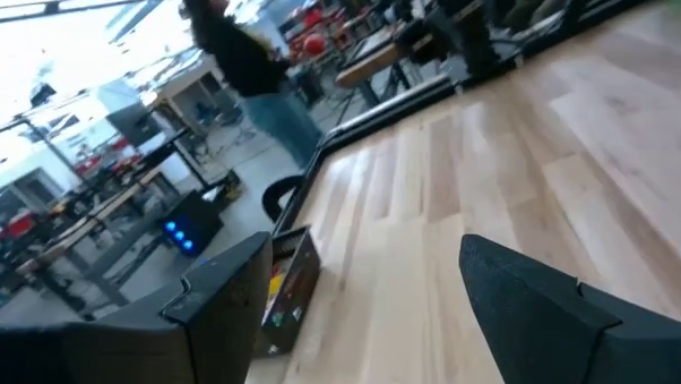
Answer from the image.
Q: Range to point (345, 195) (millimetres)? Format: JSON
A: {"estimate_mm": 589}
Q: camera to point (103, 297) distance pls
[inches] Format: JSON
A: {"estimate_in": 128.4}
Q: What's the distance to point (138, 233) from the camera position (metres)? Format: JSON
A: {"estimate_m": 3.375}
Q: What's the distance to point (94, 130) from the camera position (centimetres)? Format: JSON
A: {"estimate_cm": 388.6}
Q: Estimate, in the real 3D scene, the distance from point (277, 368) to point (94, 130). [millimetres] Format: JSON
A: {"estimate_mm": 4462}
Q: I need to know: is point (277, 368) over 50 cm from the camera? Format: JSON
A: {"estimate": false}
